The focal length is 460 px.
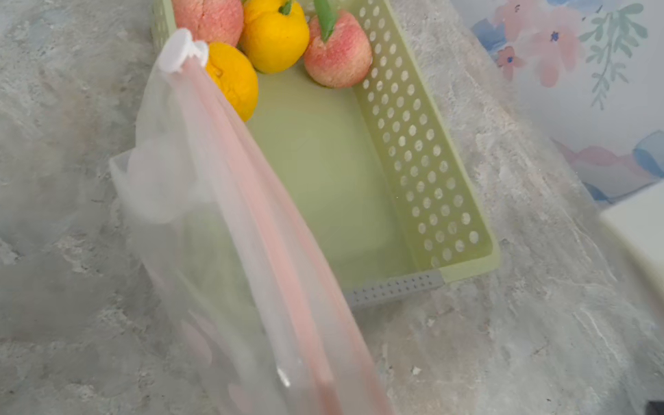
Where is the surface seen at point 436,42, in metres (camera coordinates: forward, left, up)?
(0.586, -0.135, 0.201)

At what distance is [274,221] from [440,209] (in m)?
0.29

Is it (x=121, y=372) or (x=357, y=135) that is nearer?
(x=121, y=372)

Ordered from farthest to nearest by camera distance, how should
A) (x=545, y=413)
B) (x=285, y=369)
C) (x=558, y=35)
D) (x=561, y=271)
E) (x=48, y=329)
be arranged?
(x=558, y=35) > (x=561, y=271) > (x=545, y=413) > (x=48, y=329) > (x=285, y=369)

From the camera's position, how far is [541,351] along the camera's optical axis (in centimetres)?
43.6

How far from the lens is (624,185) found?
1.985ft

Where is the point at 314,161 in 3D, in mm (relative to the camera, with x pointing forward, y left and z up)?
(412, 16, 39)

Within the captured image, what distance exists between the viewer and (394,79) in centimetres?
42.5

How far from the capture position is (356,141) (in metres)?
0.45

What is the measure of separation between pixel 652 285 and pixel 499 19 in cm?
67.4

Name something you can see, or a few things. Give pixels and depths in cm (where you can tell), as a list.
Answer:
- peach [339,49]: 41.3 cm
- clear zip-top bag [254,263]
- white slider [183,49]
- green basket [425,165]: 39.8 cm

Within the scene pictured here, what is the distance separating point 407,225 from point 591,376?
227 millimetres

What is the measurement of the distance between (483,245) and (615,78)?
0.38 meters

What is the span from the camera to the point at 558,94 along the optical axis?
24.87 inches

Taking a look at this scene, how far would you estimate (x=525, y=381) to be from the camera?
0.41m

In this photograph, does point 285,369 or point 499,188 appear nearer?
point 285,369

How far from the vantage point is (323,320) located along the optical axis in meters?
0.12

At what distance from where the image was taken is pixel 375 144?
45.4cm
